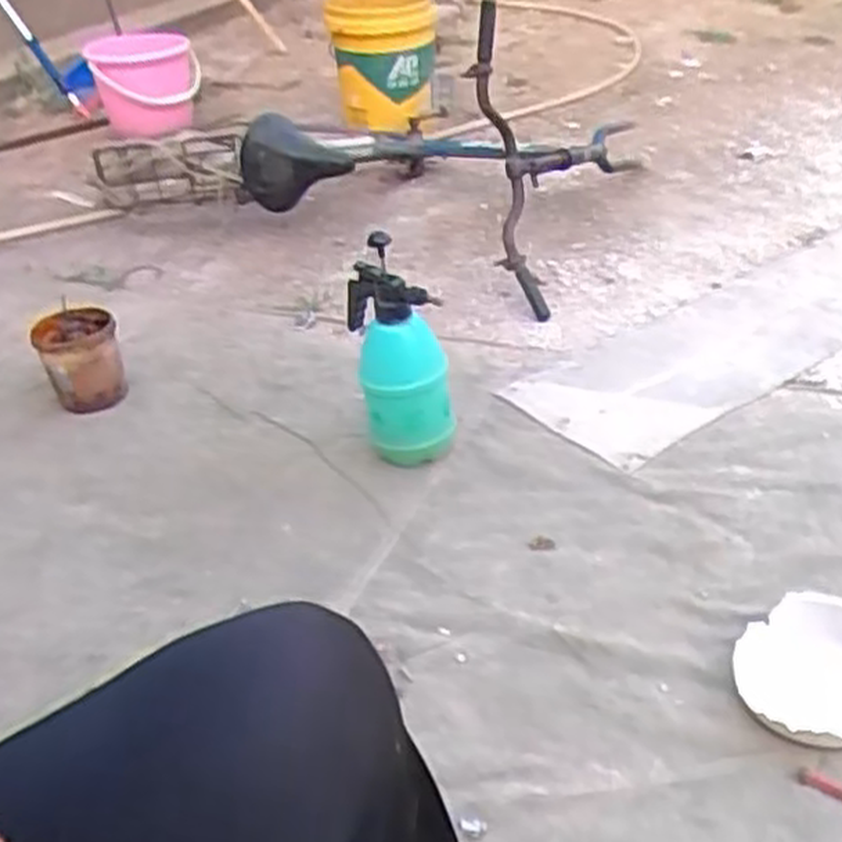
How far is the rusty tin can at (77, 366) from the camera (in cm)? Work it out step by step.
Edge pixels: (67, 307), (87, 413)
Actual size ≈ 17.8 cm
Size in the image = √((87 − 67)² + (413 − 307)²) = 108 px
Focal length ≈ 960 px
Depth = focal length × actual size / size in the image = 960 × 17.8 / 108 = 158.2 cm
